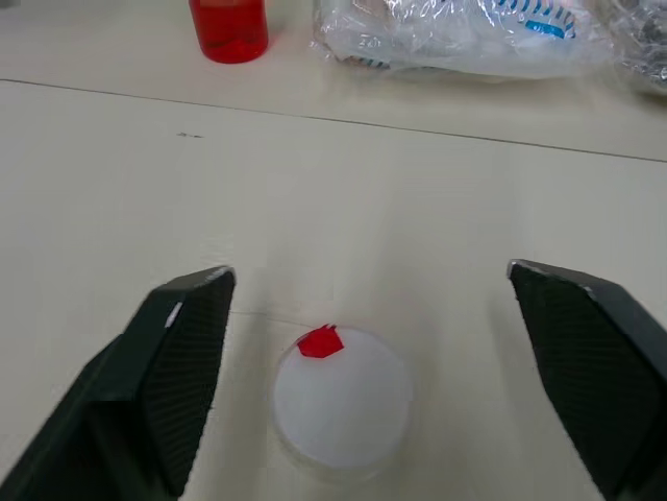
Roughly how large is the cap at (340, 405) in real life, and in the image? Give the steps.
True span ≈ 3.9 cm
Endpoints: (322, 479), (359, 330)
Apparent span = √((359 − 322)² + (479 − 330)²) = 154 px
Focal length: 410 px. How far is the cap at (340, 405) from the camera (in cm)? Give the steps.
Depth = focal length × true span / apparent span = 410 × 3.9 / 154 = 10.4 cm
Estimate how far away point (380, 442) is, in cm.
10.2
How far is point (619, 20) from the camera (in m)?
0.19
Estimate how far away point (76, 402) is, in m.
0.06
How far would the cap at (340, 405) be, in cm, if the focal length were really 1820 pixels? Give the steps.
Depth = focal length × true span / apparent span = 1820 × 3.9 / 154 = 46.1 cm
